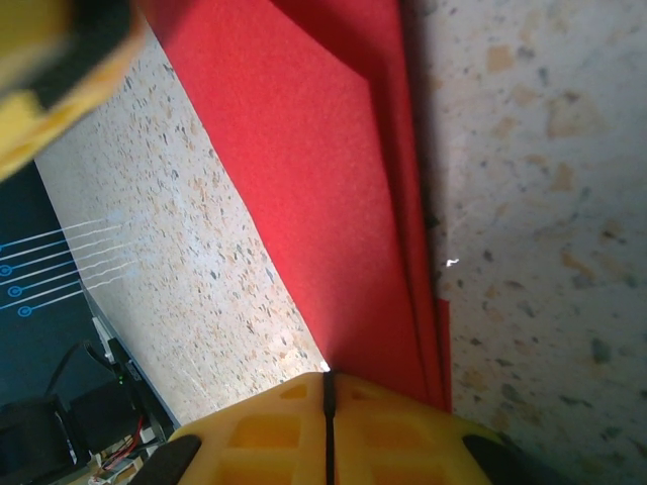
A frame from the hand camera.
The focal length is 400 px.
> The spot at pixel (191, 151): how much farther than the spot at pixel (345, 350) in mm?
31 mm
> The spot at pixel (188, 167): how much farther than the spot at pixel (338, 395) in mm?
46 mm
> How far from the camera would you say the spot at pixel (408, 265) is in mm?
63 mm
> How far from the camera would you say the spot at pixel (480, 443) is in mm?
60 mm
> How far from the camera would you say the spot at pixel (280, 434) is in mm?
70 mm
